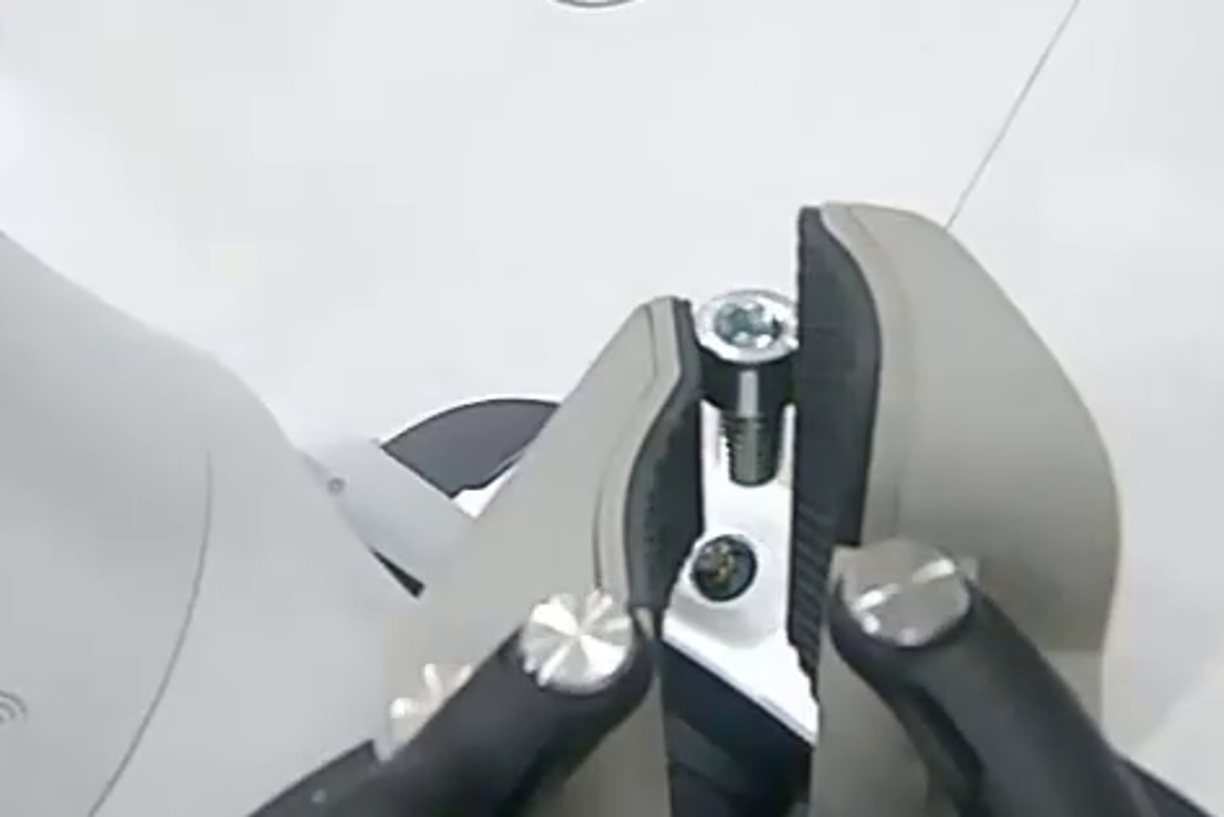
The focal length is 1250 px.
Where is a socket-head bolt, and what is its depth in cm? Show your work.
Pixel: (750, 372)
Endpoints: (742, 289), (760, 485)
Size in the image = sqrt((760 - 742)^2 + (485 - 289)^2) = 197 px
True size ≈ 1.8 cm
Depth = focal length * true size / size in the image = 1250 * 1.8 / 197 = 11.4 cm
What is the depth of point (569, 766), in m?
0.077
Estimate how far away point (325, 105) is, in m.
2.481
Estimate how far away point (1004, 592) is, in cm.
8.7
